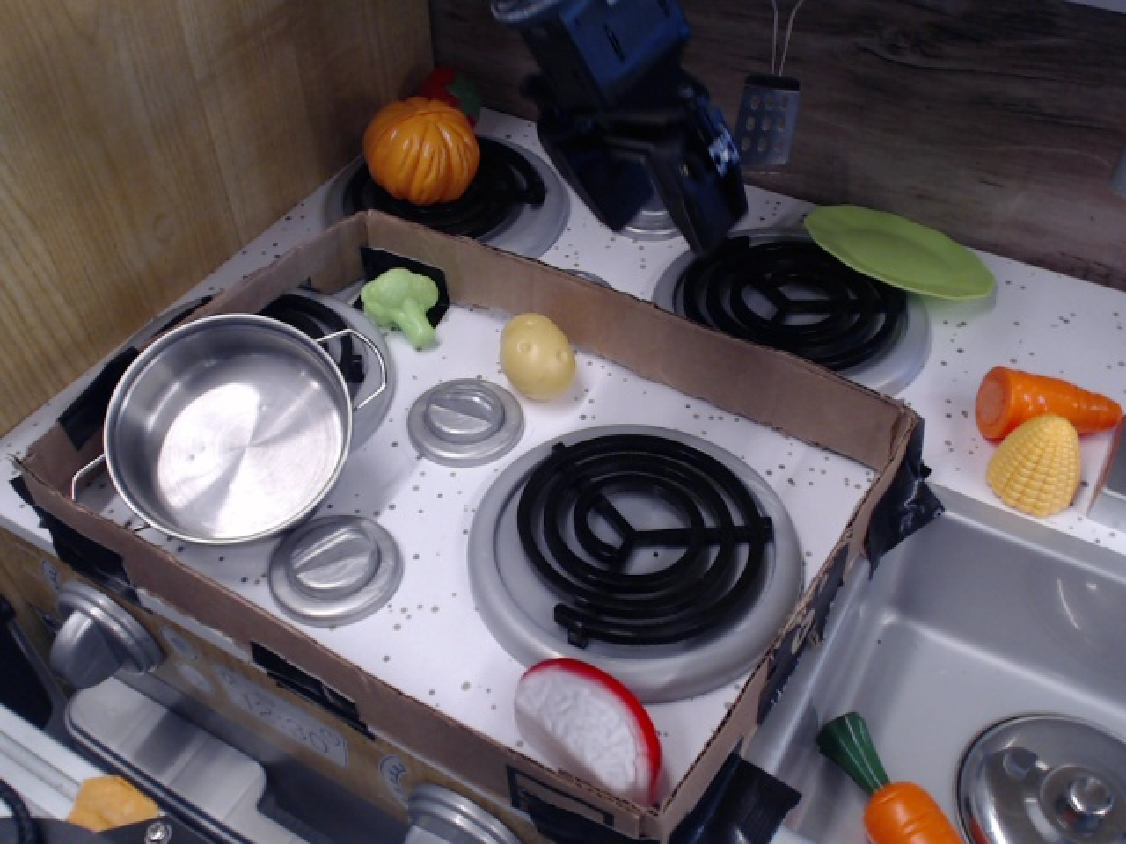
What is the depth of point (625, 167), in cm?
43.1
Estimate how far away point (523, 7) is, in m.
0.34
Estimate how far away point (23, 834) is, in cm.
25.8
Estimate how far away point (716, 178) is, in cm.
38.5
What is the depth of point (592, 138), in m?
0.41
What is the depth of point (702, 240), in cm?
38.5
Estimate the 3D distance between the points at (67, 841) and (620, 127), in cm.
28.7
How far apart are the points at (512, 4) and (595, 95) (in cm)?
4.1
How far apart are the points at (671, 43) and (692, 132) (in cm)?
4.0
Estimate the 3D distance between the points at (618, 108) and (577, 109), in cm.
2.0
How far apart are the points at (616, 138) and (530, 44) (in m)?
0.05
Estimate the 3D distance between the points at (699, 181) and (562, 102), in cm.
6.0
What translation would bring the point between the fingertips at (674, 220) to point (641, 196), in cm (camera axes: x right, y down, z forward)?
-1.2, -1.4, 2.0
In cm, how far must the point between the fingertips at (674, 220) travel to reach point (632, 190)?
2.7
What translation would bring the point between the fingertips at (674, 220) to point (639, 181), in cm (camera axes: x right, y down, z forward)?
-1.3, -1.9, 1.7
